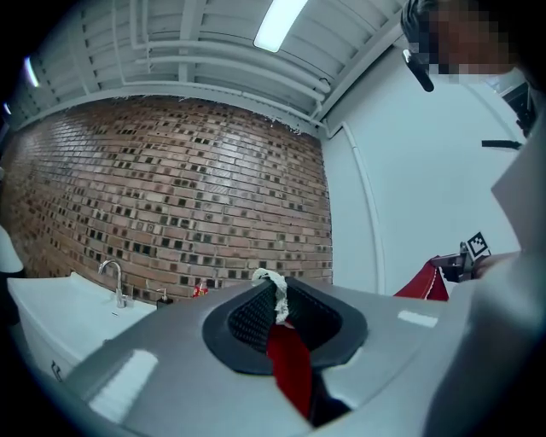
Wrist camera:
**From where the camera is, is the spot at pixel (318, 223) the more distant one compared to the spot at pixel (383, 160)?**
yes

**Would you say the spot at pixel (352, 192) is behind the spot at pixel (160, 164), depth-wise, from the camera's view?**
yes

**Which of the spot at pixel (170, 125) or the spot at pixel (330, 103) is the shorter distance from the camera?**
spot at pixel (170, 125)

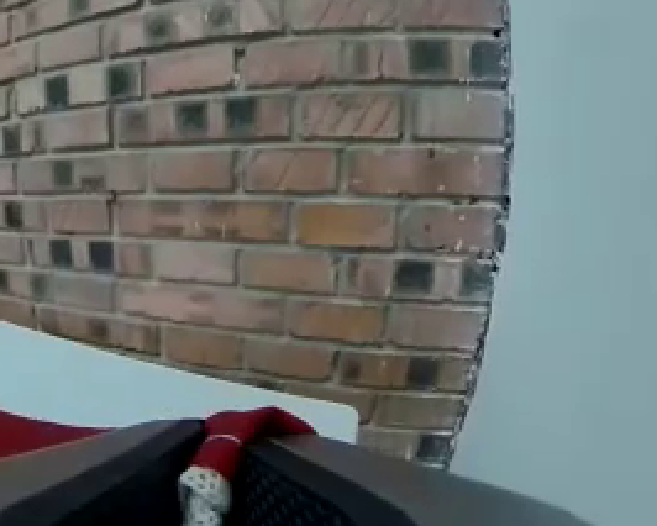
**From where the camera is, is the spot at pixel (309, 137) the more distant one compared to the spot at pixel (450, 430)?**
no

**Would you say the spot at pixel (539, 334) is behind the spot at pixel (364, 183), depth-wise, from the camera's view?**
no

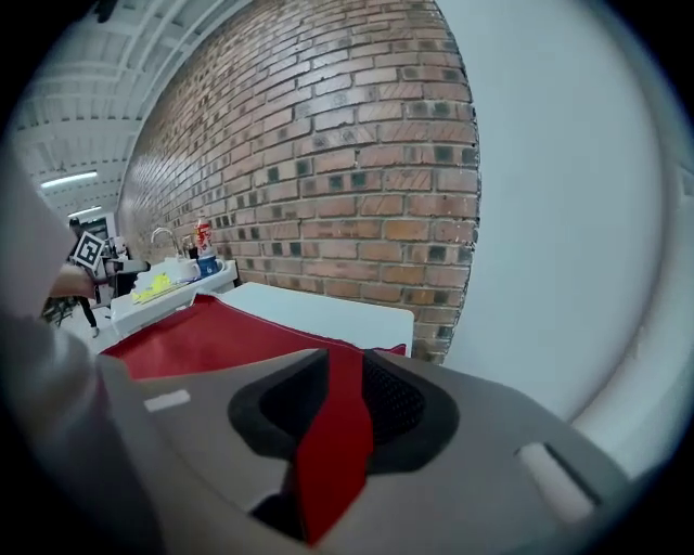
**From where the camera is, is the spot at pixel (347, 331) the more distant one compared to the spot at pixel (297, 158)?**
no

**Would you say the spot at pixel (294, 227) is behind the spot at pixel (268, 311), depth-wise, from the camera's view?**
yes

